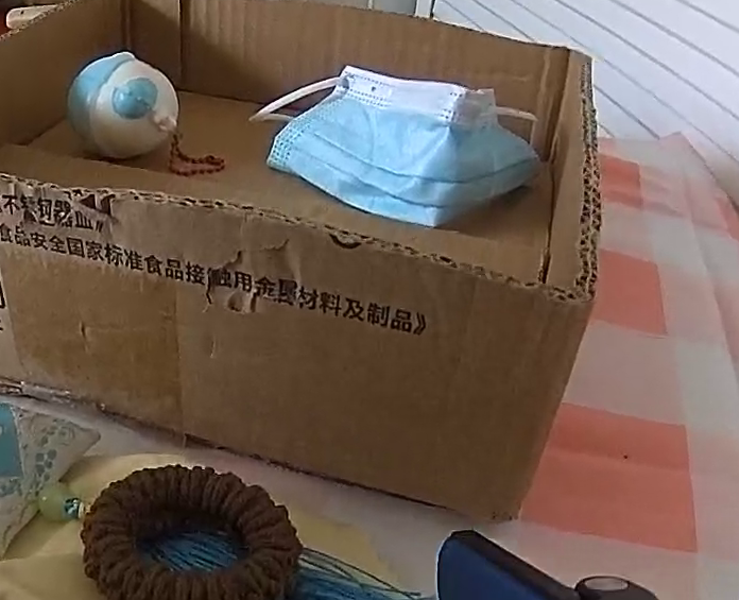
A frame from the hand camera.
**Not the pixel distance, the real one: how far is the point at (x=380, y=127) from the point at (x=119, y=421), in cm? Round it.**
~17 cm

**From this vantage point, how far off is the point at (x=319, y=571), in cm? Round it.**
17 cm, roughly.

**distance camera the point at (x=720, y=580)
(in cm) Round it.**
The point at (x=720, y=580) sits about 21 cm away.

